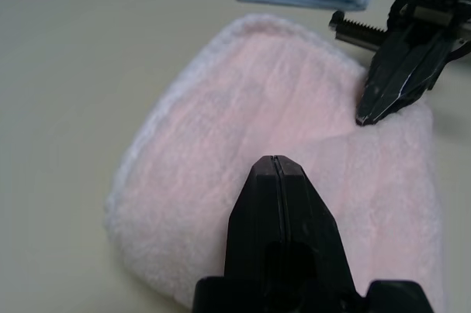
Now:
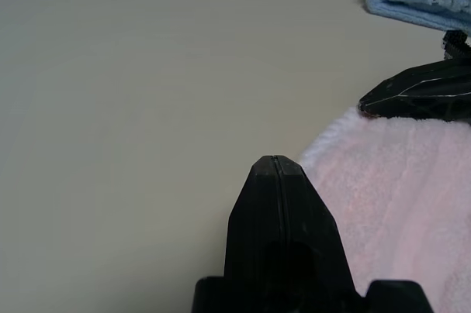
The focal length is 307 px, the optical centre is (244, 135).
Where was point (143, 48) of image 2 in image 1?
[8, 72]
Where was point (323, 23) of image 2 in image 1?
[198, 17]
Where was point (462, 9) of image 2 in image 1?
out of view
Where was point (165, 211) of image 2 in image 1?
[53, 230]
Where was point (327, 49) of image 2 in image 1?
[203, 40]
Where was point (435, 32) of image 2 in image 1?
[297, 9]
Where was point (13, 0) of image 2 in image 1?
out of view
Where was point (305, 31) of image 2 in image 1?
[181, 27]
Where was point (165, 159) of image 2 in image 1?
[48, 180]
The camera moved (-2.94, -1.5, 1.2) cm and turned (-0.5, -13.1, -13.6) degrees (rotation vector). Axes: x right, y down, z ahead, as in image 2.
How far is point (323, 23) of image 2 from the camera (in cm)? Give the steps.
Same point in image 1: (198, 17)
Lens distortion: small
With the camera's turn undone = (198, 17) rotated by (0.5, 13.1, 13.6) degrees = (297, 14)
Parallax in x = 297 - 323 = -26 px
Pixels from centre = 297 - 244 = 53 px
Depth = (focal length × move right - pixels from centre × move ahead) / parallax = (307 × (-2.94) - 53 × 1.2) / (-26) = (-902.58 - 63.6) / (-26) = -966.18 / (-26) = 37.2 cm
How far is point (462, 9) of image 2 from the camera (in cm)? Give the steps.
Same point in image 1: out of view, so can't triangulate
Estimated depth ≈ 32.3 cm
